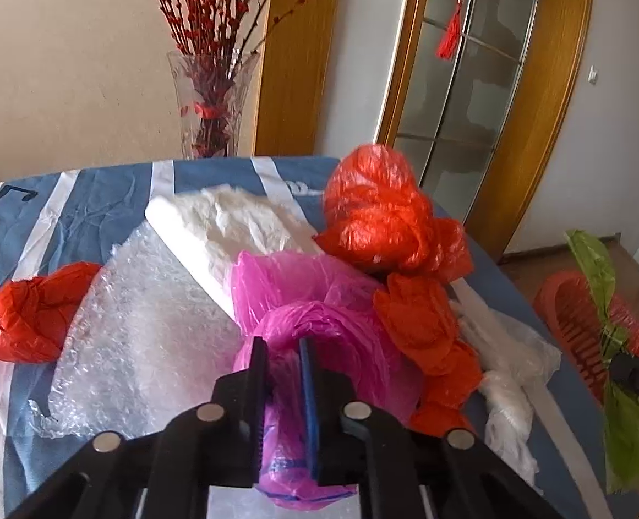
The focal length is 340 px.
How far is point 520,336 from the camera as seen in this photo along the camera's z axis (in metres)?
0.255

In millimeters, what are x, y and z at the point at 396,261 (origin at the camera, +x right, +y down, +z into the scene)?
(59, 2, 257)

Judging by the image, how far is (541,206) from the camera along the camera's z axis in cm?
157.5

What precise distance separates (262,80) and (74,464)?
2.661ft

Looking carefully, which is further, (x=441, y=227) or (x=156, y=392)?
(x=441, y=227)

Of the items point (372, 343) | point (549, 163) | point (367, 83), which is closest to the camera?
point (372, 343)

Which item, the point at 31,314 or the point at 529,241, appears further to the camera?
the point at 529,241

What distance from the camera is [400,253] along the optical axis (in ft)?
0.833

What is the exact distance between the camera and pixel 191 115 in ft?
1.414

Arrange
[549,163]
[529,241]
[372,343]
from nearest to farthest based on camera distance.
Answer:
[372,343]
[549,163]
[529,241]

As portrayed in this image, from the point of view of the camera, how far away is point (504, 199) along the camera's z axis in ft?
5.111

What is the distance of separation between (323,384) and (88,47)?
0.816 m

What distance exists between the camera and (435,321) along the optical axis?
0.639 feet

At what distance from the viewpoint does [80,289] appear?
0.181m

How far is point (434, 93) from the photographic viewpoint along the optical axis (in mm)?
1240

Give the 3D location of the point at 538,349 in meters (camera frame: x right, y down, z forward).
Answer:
(0.192, 0.075, 0.242)

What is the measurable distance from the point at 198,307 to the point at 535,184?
170.3 centimetres

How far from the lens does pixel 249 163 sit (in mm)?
428

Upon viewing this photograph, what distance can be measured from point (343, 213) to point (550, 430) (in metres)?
0.249

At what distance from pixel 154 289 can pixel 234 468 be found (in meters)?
0.152

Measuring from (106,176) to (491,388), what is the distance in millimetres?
449

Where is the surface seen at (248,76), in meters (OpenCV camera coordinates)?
(-0.097, -0.269, 0.435)

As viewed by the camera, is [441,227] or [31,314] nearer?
[31,314]
